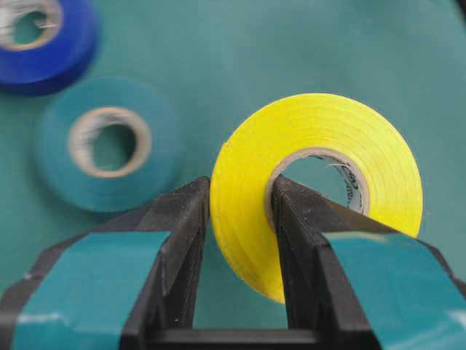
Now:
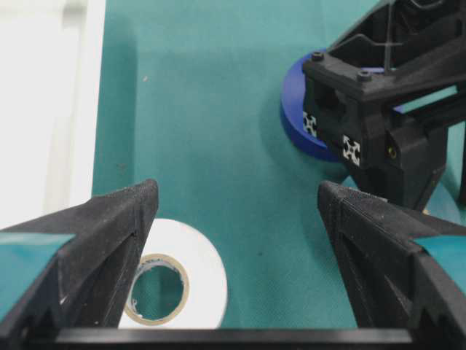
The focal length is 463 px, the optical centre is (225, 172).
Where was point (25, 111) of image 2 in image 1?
out of view
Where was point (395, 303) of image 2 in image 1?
on the gripper
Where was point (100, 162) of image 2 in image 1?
out of view
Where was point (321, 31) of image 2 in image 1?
out of view
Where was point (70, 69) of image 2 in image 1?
out of view
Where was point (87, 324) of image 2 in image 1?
on the gripper
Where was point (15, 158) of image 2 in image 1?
out of view
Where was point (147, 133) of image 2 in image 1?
out of view
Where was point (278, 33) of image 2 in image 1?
out of view
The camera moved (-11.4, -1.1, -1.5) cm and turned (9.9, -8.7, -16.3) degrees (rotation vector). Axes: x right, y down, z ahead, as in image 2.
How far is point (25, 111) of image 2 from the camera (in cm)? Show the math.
Match in image 1: out of view, so can't triangulate
Estimated depth: about 30.2 cm
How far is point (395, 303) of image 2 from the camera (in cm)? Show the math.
Match in image 1: it moves with the camera, so can't triangulate
Estimated depth: about 11.7 cm
